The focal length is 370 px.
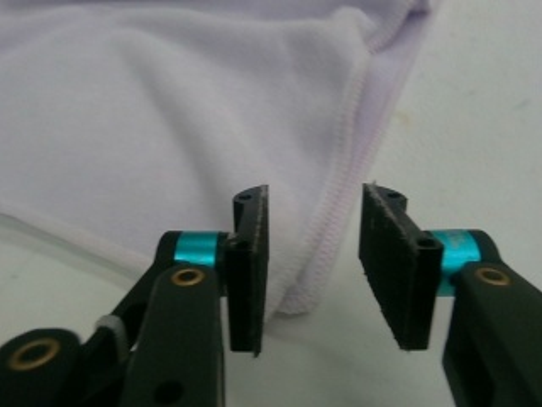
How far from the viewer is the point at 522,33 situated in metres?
0.198

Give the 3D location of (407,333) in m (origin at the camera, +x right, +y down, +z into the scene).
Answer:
(0.028, 0.027, 0.076)

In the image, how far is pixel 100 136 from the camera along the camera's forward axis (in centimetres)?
20.7

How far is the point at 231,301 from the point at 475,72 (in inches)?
7.15

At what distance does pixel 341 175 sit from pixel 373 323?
0.065 meters

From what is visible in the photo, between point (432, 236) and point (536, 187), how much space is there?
0.100 m

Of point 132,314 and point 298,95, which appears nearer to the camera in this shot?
point 132,314

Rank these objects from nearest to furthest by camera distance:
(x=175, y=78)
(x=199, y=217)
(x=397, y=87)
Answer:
(x=199, y=217) → (x=397, y=87) → (x=175, y=78)

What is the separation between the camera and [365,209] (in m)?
0.106

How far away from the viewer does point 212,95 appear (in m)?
0.207

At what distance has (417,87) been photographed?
0.187 metres

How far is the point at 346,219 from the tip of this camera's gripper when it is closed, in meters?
0.042

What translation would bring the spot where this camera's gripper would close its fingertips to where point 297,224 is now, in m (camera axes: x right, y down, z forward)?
(0.000, 0.002, 0.039)

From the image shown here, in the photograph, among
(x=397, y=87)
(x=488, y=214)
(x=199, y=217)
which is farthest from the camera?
(x=397, y=87)

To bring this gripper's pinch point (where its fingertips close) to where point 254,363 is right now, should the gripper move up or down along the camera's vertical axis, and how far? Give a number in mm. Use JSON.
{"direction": "down", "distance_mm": 47}

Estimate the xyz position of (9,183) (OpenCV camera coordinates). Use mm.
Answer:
(-140, -10, 198)

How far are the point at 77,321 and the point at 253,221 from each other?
0.333ft

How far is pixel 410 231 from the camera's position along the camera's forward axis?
0.254ft

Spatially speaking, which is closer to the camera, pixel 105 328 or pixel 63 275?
pixel 105 328

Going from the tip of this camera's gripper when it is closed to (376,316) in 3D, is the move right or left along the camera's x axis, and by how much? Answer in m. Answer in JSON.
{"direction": "right", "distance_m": 0.025}

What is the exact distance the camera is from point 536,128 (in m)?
0.160

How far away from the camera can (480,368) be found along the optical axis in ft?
0.206

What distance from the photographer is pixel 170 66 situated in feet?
0.744

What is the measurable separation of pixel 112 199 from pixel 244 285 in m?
0.127

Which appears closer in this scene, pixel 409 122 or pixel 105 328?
pixel 105 328

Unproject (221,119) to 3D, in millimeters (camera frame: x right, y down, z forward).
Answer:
(-26, -44, 194)

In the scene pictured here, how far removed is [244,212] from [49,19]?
11.90 inches
